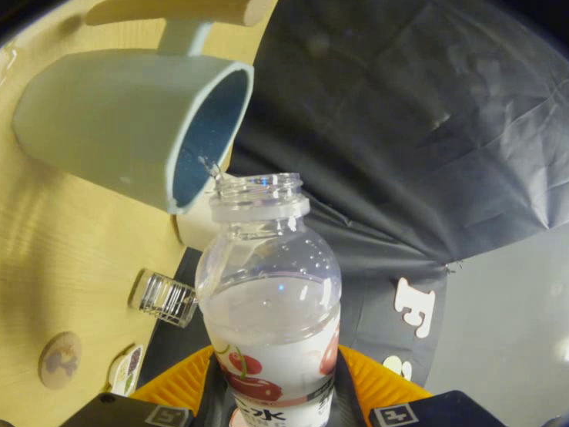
Question: Point [99, 152] to point [384, 174], how far? Measure in centimetres. Number only.
Answer: 101

Question: Point [82, 265] to point [338, 134], how far? Measure in centimetres. Number only.
Answer: 87

Question: Point [403, 334] to point [128, 240], how far? Measure in centimetres. Number only.
Answer: 117

